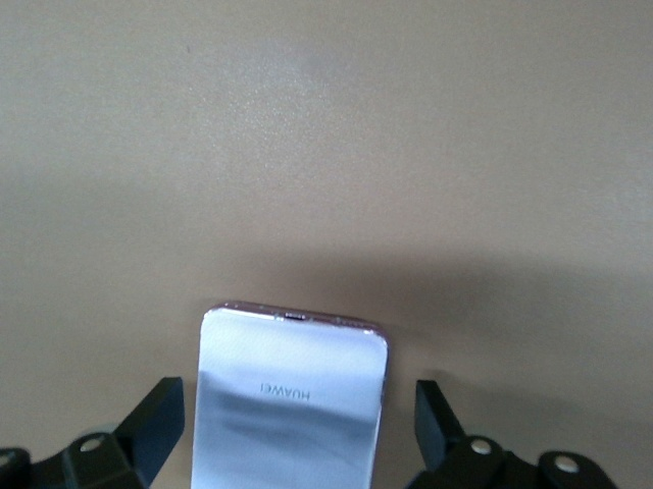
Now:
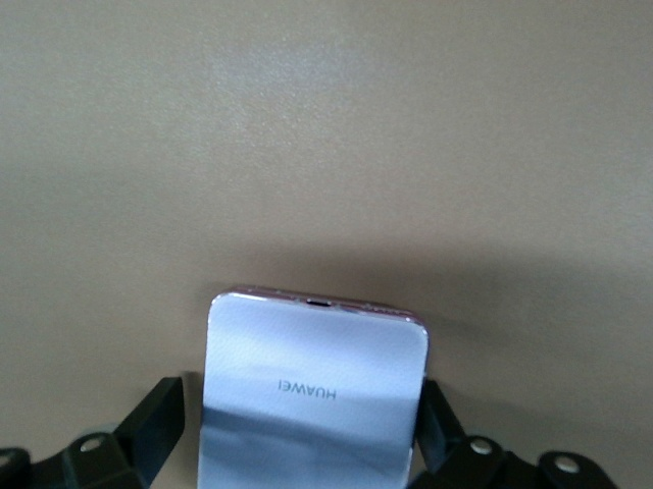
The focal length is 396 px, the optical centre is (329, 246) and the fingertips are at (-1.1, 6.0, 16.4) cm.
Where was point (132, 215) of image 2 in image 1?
[130, 228]
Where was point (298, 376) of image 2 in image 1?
[277, 380]
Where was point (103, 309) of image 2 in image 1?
[104, 317]
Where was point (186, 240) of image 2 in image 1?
[179, 252]
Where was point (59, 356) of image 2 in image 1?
[64, 360]
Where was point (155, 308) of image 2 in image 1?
[152, 315]
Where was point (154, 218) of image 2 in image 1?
[151, 230]
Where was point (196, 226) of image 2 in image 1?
[189, 237]
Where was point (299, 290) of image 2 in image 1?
[280, 305]
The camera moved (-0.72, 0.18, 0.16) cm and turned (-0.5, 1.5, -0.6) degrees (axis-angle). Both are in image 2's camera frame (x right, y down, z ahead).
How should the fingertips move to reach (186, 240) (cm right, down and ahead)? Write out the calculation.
Same point in image 1: (179, 252)
Lens distortion: small
Corrected for the turn = (179, 252) rotated by (0.5, -1.5, 0.6) degrees = (167, 247)
Disparity in x = 167 - 186 = -19 px
Pixels from centre = 167 - 329 = -162 px
Depth = (focal length × move right - pixels from centre × move ahead) / disparity = (396 × (-0.72) - (-162) × 0.16) / (-19) = (-285.12 - (-25.92)) / (-19) = -259.2 / (-19) = 13.6 cm
Right of the camera = (x - centre x) × depth / focal length = (186 - 329) × 13.6 / 396 = -4.9 cm
Down from the camera = (y - centre y) × depth / focal length = (240 - 246) × 13.6 / 396 = -0.2 cm
From the fingertips = (right, down, depth) - fingertips = (-4.9, -0.2, 13.6) - (-1.1, 6.0, 16.4) = (-3.8, -6.2, -2.8) cm
Is that point where the fingertips would close? no
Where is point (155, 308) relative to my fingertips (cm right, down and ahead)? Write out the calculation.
Same point in image 1: (152, 315)
Lens distortion: small
Corrected for the turn = (152, 315) rotated by (0.5, -1.5, 0.6) degrees = (139, 310)
Disparity in x = 139 - 155 = -16 px
Pixels from centre = 139 - 329 = -190 px
Depth = (focal length × move right - pixels from centre × move ahead) / disparity = (396 × (-0.72) - (-190) × 0.16) / (-16) = (-285.12 - (-30.4)) / (-16) = -254.72 / (-16) = 15.9 cm
Right of the camera = (x - centre x) × depth / focal length = (155 - 329) × 15.9 / 396 = -7.0 cm
Down from the camera = (y - centre y) × depth / focal length = (308 - 246) × 15.9 / 396 = 2.5 cm
From the fingertips = (right, down, depth) - fingertips = (-7.0, 2.5, 15.9) - (-1.1, 6.0, 16.4) = (-5.9, -3.5, -0.5) cm
Is that point where the fingertips would close? no
